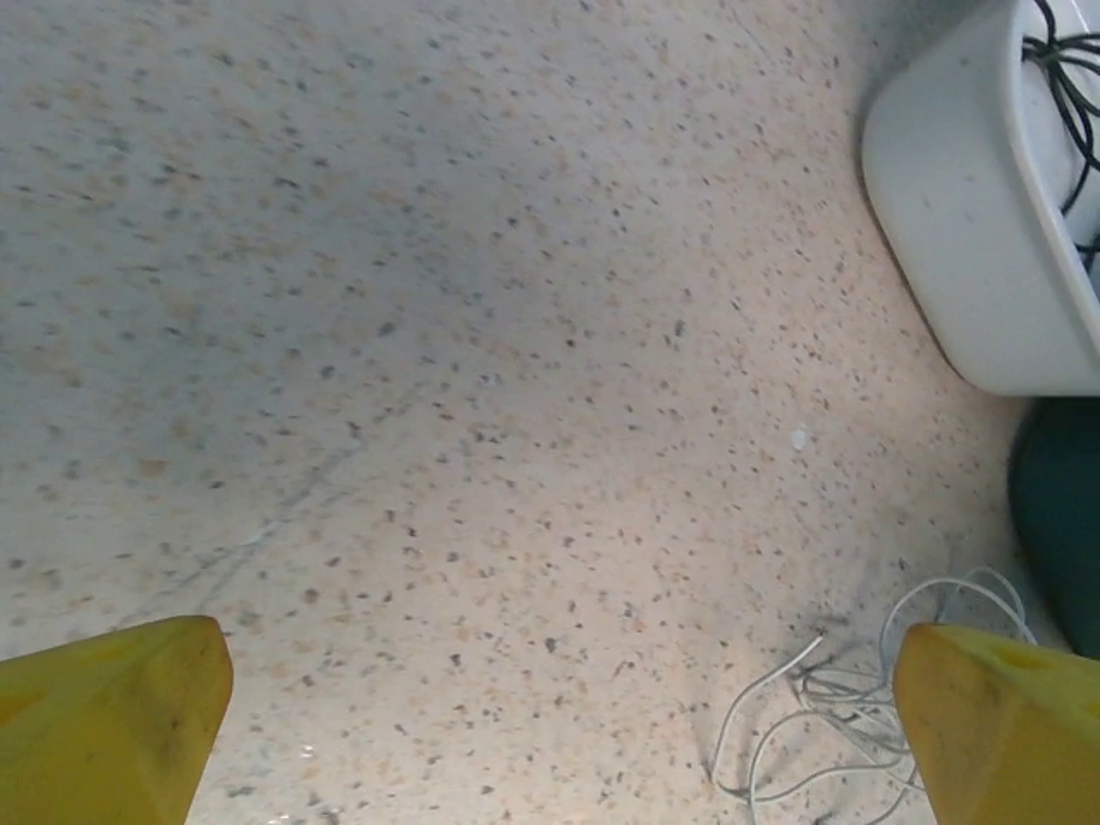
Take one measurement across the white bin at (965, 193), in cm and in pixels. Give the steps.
Physical span: about 13.5 cm
Opposite edges: (939, 44), (1027, 394)
Span in the image = sqrt((1027 - 939)^2 + (394 - 44)^2) = 361 px
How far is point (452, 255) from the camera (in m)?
0.181
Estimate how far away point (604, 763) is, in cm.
19.1
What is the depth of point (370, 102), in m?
0.173
